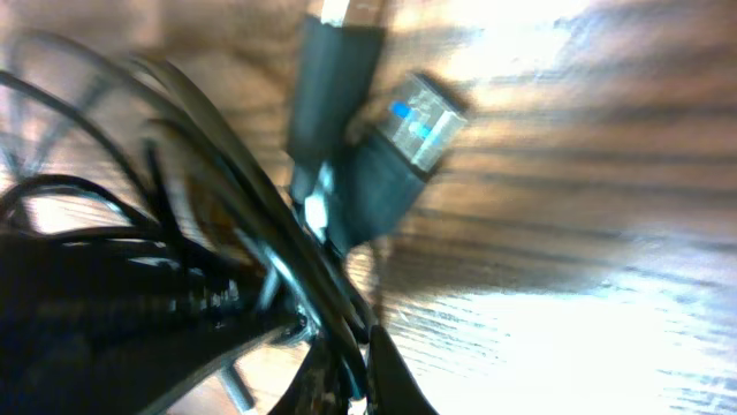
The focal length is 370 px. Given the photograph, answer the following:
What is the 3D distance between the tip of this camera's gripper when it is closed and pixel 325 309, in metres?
0.020

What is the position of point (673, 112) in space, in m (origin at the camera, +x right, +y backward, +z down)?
(0.043, -0.052, -0.013)

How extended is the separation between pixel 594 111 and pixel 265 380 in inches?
7.91

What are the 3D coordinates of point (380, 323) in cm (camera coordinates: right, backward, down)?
(0.5, -11.6, 3.6)

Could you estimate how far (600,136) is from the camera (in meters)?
0.058

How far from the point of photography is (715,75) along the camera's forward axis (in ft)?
0.158

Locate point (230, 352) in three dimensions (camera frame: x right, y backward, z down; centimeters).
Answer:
(-3.5, -9.7, 3.8)

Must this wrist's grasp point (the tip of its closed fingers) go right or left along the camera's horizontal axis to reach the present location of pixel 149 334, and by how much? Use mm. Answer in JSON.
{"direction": "left", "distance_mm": 50}

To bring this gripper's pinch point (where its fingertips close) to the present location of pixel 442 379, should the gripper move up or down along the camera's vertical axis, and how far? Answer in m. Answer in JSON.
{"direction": "down", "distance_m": 0.019}

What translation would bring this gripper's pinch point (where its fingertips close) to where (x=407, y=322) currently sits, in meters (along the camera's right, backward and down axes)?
(0.012, -0.015, -0.001)

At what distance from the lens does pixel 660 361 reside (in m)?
0.074

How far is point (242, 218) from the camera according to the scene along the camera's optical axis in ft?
0.285

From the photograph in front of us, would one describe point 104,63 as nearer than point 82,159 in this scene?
Yes

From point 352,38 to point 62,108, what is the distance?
0.472ft

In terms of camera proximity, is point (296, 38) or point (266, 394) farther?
point (266, 394)

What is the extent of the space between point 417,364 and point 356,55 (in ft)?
0.308

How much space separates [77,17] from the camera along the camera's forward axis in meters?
0.113

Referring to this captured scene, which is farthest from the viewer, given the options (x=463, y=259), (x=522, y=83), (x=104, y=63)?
(x=104, y=63)

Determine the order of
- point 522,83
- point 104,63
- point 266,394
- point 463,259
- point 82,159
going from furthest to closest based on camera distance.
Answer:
1. point 266,394
2. point 82,159
3. point 104,63
4. point 463,259
5. point 522,83

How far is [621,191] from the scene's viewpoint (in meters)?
0.061

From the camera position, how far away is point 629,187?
2.37 inches

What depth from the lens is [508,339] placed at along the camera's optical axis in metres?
0.092

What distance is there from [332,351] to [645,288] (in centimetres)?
6.0

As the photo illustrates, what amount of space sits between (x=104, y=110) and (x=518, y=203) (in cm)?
14.2

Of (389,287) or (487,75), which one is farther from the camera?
(389,287)

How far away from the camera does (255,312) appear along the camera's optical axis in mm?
109
